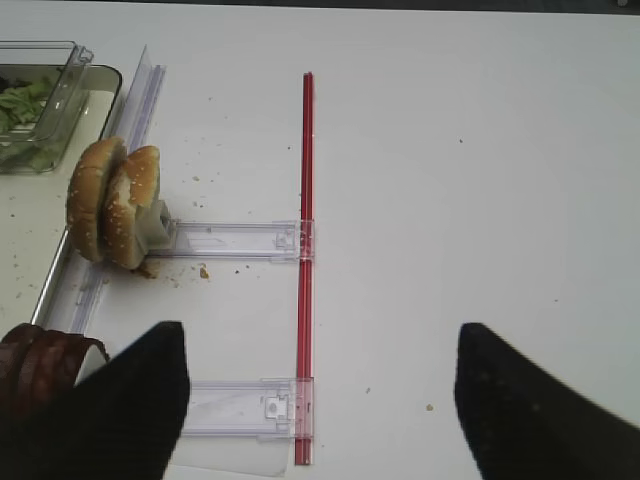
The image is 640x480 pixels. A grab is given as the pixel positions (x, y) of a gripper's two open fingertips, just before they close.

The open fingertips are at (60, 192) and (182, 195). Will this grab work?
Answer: Yes

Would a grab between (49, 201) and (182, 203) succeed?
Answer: Yes

